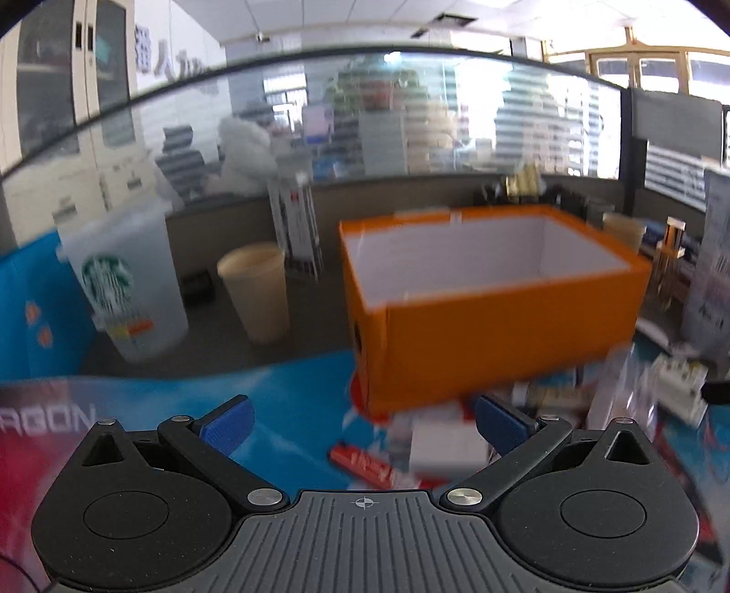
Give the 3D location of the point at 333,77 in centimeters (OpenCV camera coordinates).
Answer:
(-4.7, -34.5, 40.6)

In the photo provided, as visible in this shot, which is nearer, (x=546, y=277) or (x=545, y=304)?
(x=545, y=304)

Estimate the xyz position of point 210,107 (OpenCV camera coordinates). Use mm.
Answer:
(-231, -307, 398)

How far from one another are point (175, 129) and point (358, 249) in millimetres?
349

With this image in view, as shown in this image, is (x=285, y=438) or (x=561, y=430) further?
(x=285, y=438)

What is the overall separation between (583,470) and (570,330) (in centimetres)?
22.5

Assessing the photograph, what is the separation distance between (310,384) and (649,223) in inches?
25.60

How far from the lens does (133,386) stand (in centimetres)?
28.7

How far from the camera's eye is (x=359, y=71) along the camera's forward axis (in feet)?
1.332

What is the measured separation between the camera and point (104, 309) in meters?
0.306

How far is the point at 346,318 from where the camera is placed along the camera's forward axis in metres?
0.401

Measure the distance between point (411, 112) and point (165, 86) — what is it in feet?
1.258

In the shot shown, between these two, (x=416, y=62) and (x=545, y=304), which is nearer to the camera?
(x=545, y=304)

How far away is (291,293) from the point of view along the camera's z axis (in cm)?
47.0

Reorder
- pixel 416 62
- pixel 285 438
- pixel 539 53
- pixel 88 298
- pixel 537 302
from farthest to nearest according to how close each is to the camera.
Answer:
pixel 539 53 > pixel 416 62 > pixel 88 298 > pixel 285 438 > pixel 537 302

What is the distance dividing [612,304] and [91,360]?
0.625m

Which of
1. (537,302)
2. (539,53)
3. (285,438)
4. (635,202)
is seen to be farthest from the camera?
(539,53)

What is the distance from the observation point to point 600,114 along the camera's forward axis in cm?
46.5

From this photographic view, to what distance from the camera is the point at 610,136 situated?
489 mm

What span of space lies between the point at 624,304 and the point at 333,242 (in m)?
0.418

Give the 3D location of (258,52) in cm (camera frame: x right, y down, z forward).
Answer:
(-148.1, -360.1, 347.7)

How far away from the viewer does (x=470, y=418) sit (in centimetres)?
25.5

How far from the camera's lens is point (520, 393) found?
0.258 m
